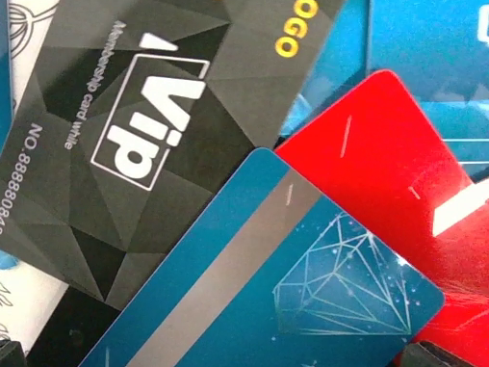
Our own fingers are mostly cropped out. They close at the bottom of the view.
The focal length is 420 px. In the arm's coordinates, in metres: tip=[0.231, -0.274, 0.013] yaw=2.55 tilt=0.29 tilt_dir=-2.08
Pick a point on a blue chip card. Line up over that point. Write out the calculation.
Blue chip card: pixel (281, 305)
Where the gripper would land: (213, 363)
Gap right in the picture ≈ 0.015 m
Gap up in the picture ≈ 0.014 m
Picture right, in the arm's axes = (cos(yaw), sin(yaw)) = (cos(2.55), sin(2.55)) = (-0.830, 0.558)
Picture up, in the arm's axes = (-sin(yaw), cos(yaw)) = (-0.558, -0.830)
Move = gap right × picture right + gap up × picture up = 0.015 × (-0.830, 0.558) + 0.014 × (-0.558, -0.830) = (-0.020, -0.003) m
Goal = tip + move = (0.231, -0.274) + (-0.020, -0.003) = (0.211, -0.277) m
Length of the move = √((-0.020)² + (-0.003)²) = 0.02022 m
Lined up to begin with (within 0.02 m)? 0.02022 ≥ 0.02, so no
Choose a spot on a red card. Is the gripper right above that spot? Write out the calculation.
Red card: pixel (373, 154)
Where the gripper would land: (213, 363)
Gap right in the picture ≈ 0.034 m
Gap up in the picture ≈ 0.047 m
Picture right, in the arm's axes = (cos(yaw), sin(yaw)) = (cos(2.55), sin(2.55)) = (-0.830, 0.558)
Picture up, in the arm's axes = (-sin(yaw), cos(yaw)) = (-0.558, -0.830)
Move = gap right × picture right + gap up × picture up = 0.034 × (-0.830, 0.558) + 0.047 × (-0.558, -0.830) = (-0.054, -0.020) m
Goal = tip + move = (0.231, -0.274) + (-0.054, -0.020) = (0.177, -0.294) m
Length of the move = √((-0.054)² + (-0.020)²) = 0.058 m
Lined up (within 0.02 m)? 0.058 ≥ 0.02, so no
